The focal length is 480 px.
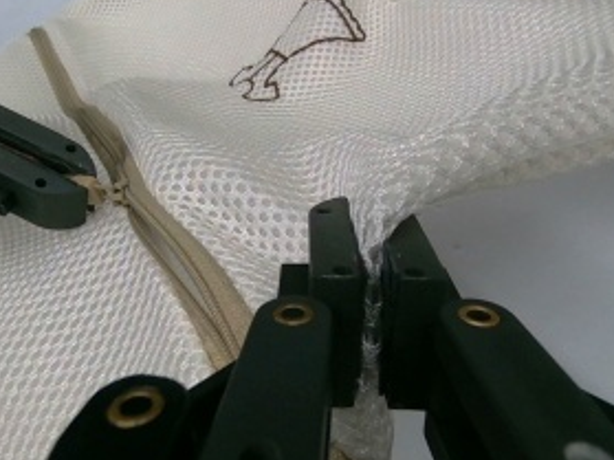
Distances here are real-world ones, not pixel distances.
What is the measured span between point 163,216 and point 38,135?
52 mm

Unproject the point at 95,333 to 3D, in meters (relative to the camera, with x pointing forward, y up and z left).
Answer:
(0.128, -0.027, 0.056)

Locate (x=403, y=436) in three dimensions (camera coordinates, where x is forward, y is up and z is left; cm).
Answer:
(16.2, -7.0, -3.3)

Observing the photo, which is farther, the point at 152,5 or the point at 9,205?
the point at 152,5

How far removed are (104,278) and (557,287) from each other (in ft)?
0.507

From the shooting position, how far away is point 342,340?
0.263 ft

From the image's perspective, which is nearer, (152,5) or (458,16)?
(458,16)

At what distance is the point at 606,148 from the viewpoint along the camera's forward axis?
0.120 metres

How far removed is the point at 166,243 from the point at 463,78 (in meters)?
0.150

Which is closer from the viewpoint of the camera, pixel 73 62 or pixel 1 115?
pixel 1 115

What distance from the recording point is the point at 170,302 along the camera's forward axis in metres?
0.123

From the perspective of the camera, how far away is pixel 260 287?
11.4cm

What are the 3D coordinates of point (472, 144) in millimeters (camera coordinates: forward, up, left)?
(106, 19, -37)

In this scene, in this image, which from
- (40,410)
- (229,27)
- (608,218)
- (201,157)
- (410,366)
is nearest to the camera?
(410,366)

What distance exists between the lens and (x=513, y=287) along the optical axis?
0.178 metres

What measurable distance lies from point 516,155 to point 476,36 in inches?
5.27

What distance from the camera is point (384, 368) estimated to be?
3.25 inches

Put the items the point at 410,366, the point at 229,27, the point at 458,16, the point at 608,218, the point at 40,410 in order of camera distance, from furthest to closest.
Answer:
the point at 229,27 → the point at 458,16 → the point at 608,218 → the point at 40,410 → the point at 410,366

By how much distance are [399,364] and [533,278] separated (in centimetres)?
12.1

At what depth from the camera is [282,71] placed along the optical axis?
0.250m

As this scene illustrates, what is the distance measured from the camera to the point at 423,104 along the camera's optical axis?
212 millimetres

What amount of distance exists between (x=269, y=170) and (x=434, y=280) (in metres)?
0.078

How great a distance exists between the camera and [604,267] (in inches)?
6.83
